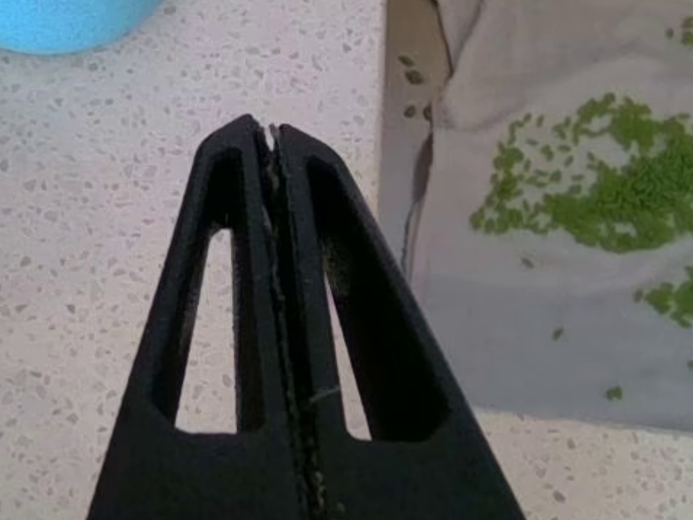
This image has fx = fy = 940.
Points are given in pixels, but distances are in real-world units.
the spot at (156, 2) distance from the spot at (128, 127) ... 50 millimeters
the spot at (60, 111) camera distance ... 343 millimeters
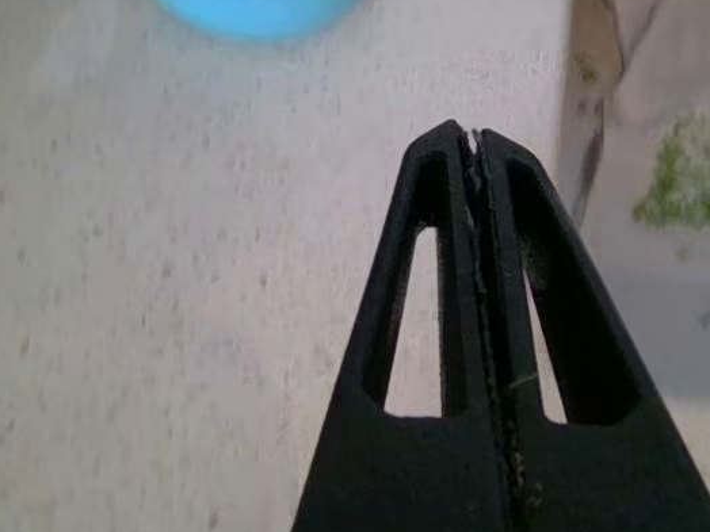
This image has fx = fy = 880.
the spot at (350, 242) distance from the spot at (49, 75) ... 140 millimeters
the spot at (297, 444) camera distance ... 312 millimeters
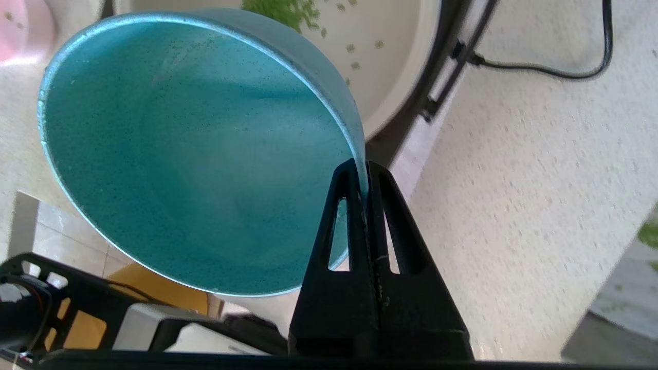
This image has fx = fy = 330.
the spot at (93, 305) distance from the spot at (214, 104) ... 498 millimeters
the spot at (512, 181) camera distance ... 398 millimeters
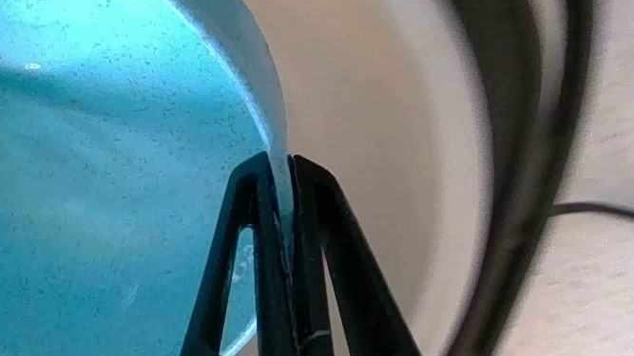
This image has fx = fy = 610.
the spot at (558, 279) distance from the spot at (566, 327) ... 29 millimeters
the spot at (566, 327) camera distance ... 389 millimeters
